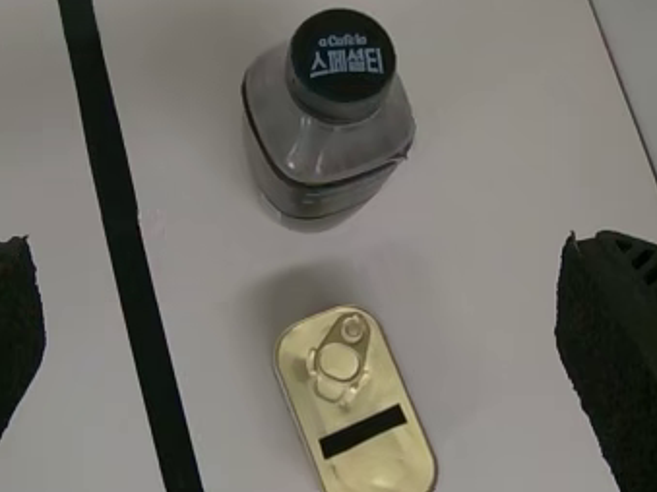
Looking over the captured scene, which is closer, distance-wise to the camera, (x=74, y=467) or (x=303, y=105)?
(x=303, y=105)

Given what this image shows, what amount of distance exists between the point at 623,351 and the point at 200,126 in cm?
36.7

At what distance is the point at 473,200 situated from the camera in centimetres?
44.1

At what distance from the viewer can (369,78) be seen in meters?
0.272

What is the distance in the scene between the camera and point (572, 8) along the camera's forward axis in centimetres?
47.3

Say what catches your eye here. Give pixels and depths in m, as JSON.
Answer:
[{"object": "tin", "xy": [357, 413], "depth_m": 0.366}]

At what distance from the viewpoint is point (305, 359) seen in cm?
36.7

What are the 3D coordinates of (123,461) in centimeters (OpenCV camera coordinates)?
(-10.4, 10.9, 39.4)

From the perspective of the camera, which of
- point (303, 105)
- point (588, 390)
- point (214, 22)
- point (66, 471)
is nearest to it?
point (588, 390)

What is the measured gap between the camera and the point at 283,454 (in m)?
0.402

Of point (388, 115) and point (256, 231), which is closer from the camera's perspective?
point (388, 115)

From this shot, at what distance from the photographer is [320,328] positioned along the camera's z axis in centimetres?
37.1

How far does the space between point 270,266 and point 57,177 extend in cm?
12.6

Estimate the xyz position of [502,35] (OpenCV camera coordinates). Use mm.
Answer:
(108, -131, 463)

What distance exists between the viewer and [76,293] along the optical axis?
0.407 m

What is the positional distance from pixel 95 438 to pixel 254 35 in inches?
9.43

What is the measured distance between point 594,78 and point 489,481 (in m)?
0.250

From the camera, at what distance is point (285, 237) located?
425 mm
